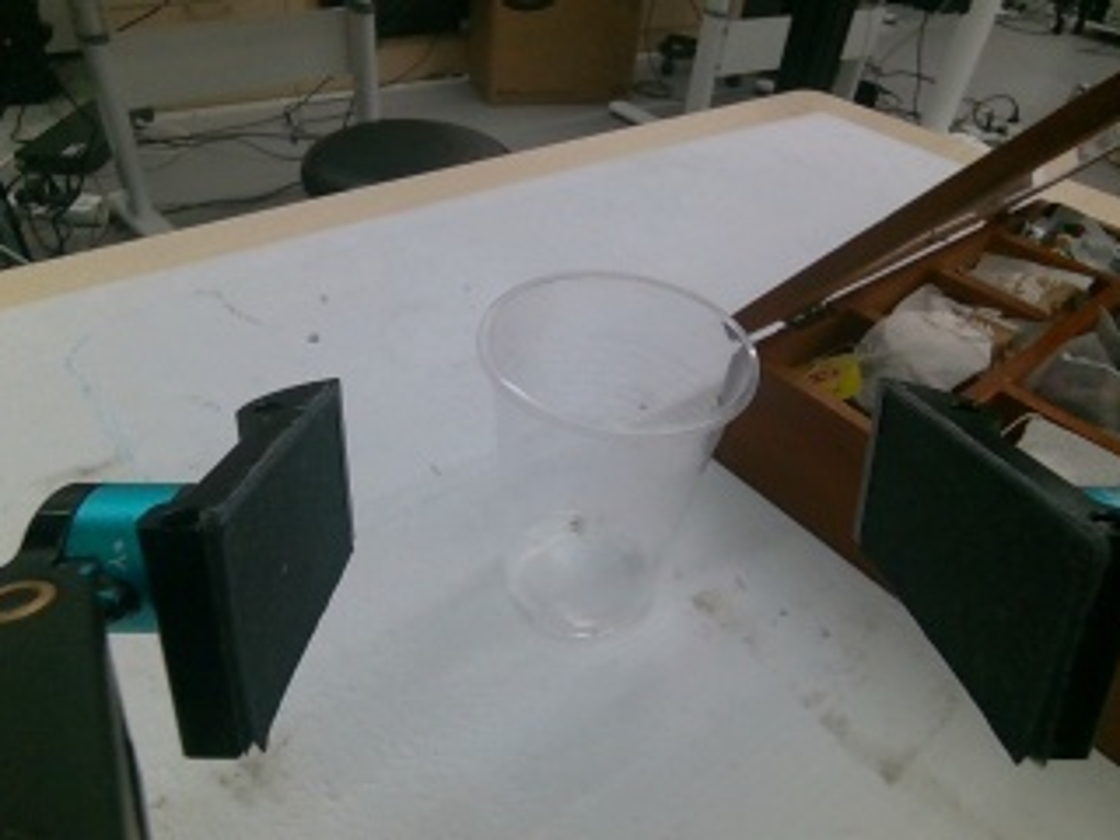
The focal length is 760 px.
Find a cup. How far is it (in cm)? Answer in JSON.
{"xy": [617, 358], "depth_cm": 22.3}
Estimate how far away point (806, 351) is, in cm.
29.2
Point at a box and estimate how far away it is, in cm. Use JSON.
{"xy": [551, 47], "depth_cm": 251.0}
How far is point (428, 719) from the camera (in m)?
0.210
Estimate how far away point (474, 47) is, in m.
2.606
